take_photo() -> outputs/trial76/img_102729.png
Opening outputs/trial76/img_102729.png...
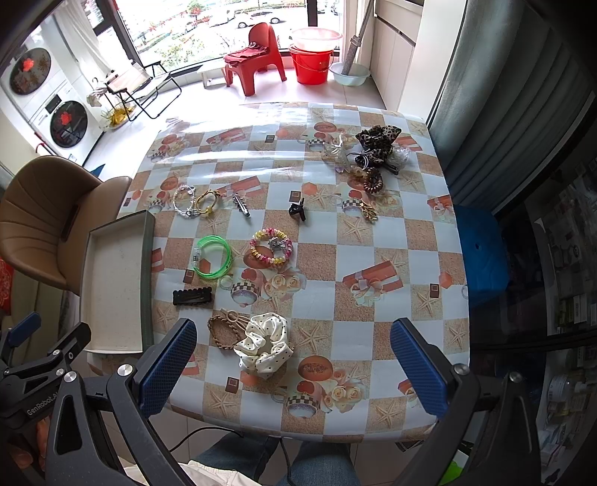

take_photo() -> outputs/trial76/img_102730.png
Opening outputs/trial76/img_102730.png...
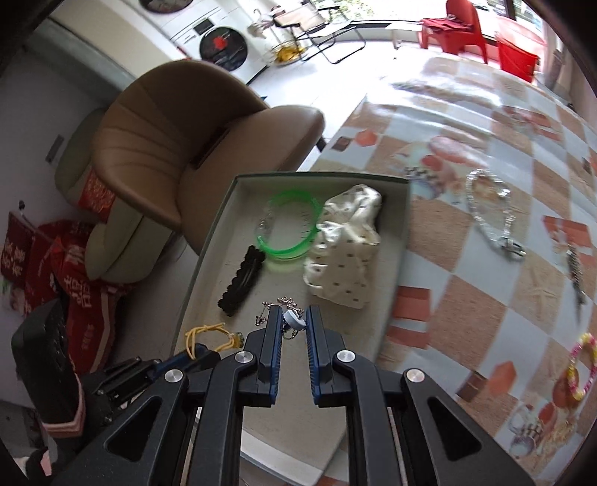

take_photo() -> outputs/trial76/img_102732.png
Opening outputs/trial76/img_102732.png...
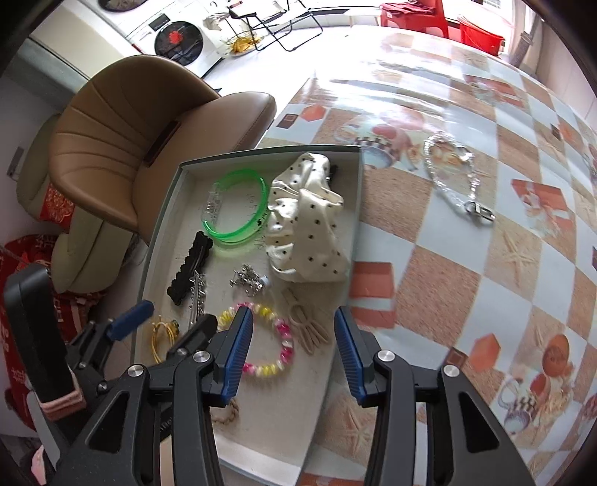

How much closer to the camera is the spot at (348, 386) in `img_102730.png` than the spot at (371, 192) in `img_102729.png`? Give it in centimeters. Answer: 34.9 cm
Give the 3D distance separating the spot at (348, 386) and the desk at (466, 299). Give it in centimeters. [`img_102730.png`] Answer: 16.0 cm
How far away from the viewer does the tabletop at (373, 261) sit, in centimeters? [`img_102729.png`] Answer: 37.8 cm
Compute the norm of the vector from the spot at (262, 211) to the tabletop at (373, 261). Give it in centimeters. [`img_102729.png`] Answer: 22.2 cm
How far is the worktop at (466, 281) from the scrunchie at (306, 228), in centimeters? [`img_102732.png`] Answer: 13.7 cm
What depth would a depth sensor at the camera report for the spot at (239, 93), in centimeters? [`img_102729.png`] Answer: 149.4 cm
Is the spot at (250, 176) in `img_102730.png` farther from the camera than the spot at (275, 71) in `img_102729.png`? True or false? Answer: false
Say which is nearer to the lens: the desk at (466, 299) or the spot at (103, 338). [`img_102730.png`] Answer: the desk at (466, 299)
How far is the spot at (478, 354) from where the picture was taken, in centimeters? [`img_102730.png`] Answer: 13.3 cm
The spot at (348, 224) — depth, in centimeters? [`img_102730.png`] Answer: 16.3 cm
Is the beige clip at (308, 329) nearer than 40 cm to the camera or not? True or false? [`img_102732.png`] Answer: true
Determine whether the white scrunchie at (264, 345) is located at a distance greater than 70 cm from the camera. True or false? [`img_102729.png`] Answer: false
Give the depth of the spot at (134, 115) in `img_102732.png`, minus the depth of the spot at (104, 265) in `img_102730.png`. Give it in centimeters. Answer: -45.5 cm
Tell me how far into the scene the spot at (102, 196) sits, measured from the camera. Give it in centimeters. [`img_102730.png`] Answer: 107.5 cm
